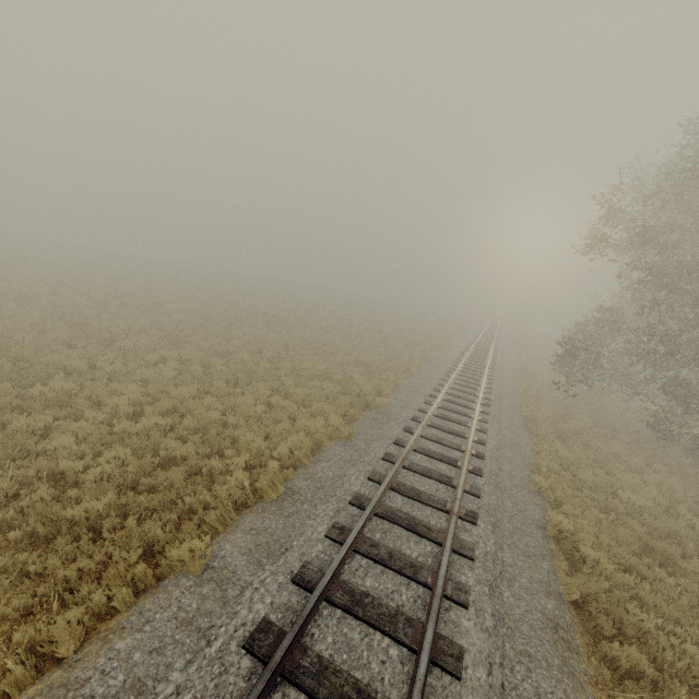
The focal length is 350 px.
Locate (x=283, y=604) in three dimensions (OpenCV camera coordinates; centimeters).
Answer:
(-92, 353, 484)

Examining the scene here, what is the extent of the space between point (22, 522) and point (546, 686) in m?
8.41

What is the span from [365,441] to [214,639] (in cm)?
635

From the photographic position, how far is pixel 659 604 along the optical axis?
641 centimetres

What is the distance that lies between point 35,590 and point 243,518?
2.98 meters

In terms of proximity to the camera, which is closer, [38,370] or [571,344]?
[38,370]

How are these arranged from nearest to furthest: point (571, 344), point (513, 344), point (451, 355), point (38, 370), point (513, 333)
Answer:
point (38, 370) < point (571, 344) < point (451, 355) < point (513, 344) < point (513, 333)

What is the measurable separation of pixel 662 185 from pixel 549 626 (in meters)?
18.2

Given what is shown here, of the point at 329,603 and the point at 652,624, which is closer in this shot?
the point at 329,603

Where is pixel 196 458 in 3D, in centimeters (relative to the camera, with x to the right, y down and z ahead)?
(-354, 251, 806)

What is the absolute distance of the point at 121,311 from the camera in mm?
20344

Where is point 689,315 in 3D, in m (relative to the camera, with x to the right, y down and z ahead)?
(11.48, -1.16, 11.80)

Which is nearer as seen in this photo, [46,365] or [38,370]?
[38,370]

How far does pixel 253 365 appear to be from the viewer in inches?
603

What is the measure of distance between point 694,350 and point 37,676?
63.5ft

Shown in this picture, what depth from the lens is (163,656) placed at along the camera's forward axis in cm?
411

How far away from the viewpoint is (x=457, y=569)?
6059 millimetres

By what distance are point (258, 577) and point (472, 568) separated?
3662 mm

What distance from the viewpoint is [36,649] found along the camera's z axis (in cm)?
427

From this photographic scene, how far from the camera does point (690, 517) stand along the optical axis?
354 inches

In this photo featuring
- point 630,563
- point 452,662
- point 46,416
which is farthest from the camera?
point 46,416

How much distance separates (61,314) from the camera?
677 inches
